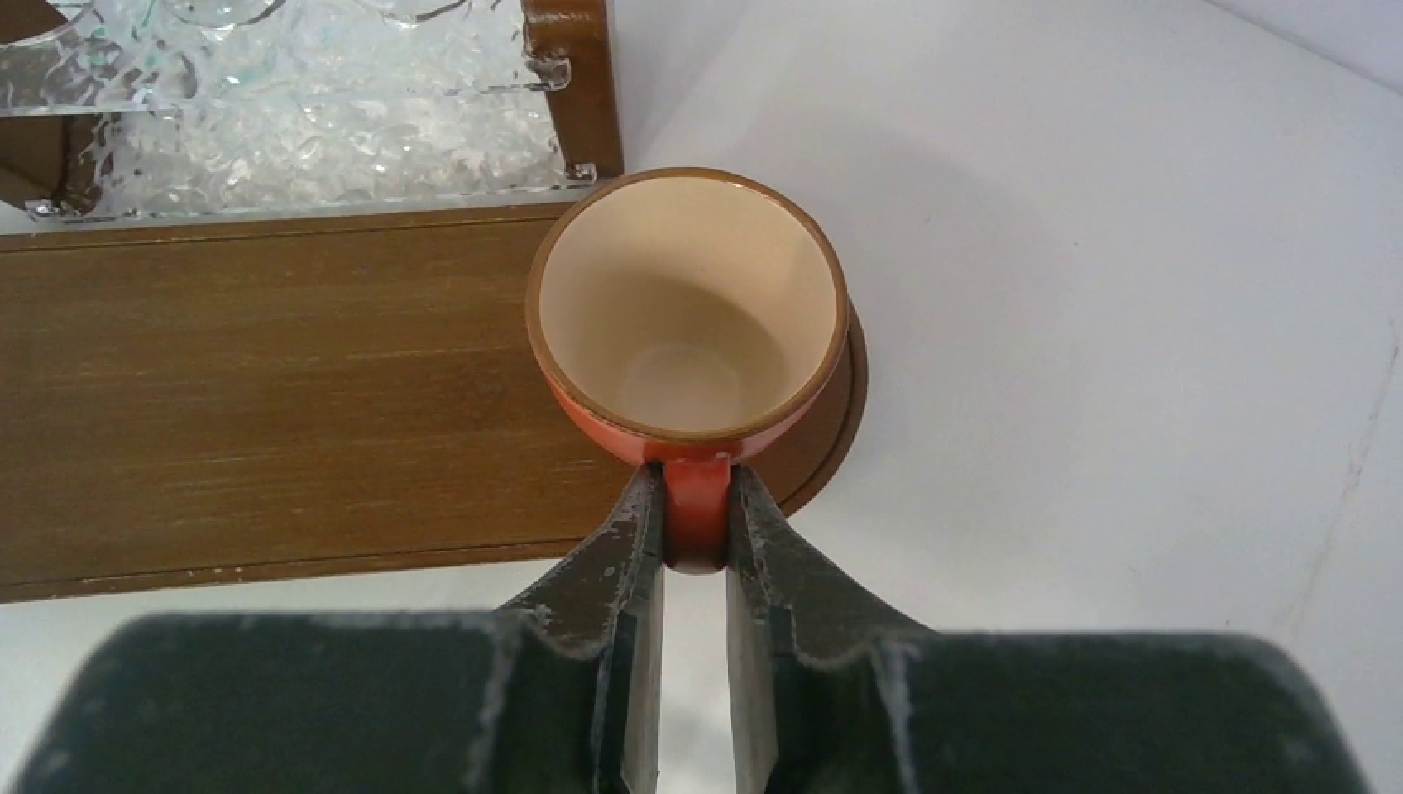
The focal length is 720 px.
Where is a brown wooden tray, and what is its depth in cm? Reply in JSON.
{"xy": [280, 414], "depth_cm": 19.1}
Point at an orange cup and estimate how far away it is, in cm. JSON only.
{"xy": [684, 290], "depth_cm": 15.7}
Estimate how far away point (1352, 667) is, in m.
0.216
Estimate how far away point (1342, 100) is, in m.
0.251
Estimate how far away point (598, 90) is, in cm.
18.6
